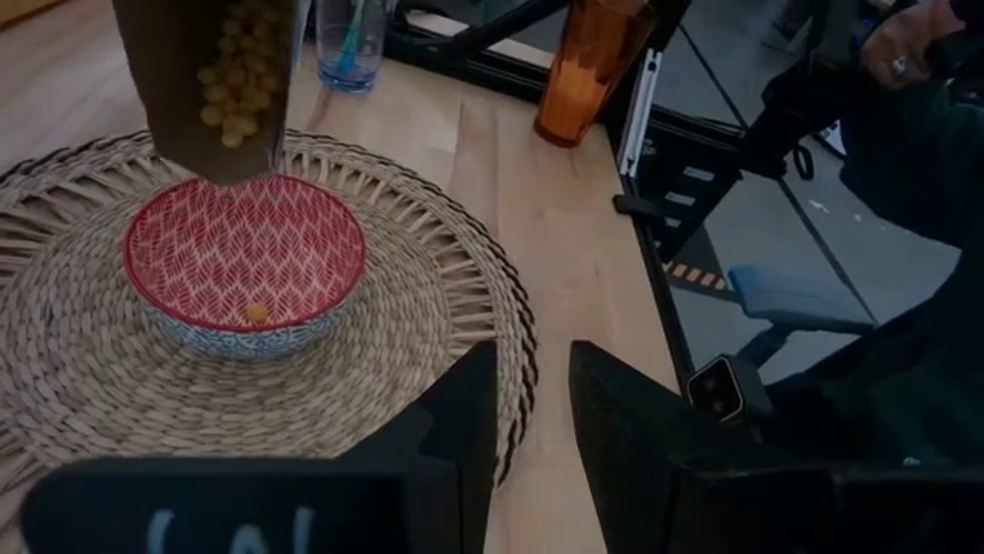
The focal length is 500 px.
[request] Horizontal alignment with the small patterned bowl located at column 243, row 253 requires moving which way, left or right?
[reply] Left
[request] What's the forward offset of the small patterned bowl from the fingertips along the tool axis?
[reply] Around 17.4 centimetres
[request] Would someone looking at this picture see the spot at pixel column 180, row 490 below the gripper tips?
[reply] Yes
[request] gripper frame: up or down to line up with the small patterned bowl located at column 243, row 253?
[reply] Down
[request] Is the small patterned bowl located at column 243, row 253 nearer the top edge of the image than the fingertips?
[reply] Yes
